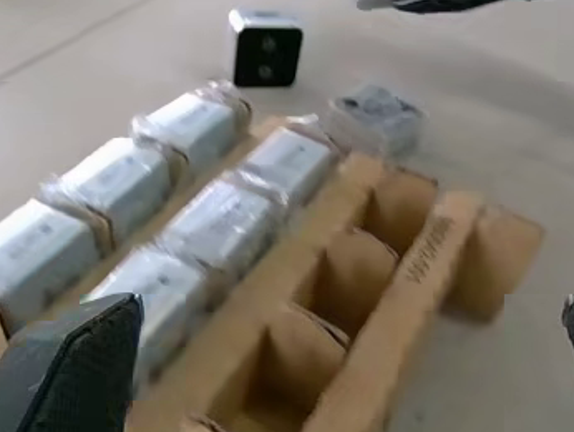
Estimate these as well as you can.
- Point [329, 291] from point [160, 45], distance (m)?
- 0.217 m
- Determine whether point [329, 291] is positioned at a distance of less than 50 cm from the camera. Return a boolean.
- True
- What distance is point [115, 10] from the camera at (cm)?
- 42.2 cm
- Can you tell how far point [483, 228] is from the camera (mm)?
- 254 mm
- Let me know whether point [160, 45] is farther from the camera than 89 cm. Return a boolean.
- False
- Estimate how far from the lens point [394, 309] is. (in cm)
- 21.7 cm
